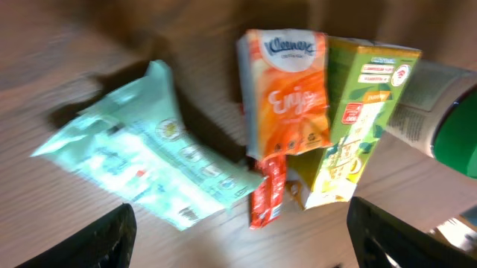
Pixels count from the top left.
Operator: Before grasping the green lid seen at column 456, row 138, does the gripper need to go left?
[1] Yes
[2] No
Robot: [2] No
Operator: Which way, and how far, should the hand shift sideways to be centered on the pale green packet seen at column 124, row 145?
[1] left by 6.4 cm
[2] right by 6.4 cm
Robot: [1] left by 6.4 cm
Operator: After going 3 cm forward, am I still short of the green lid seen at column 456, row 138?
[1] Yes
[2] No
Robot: [1] Yes
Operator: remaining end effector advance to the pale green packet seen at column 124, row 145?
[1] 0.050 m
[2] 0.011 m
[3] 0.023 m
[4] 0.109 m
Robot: [1] 0.050 m
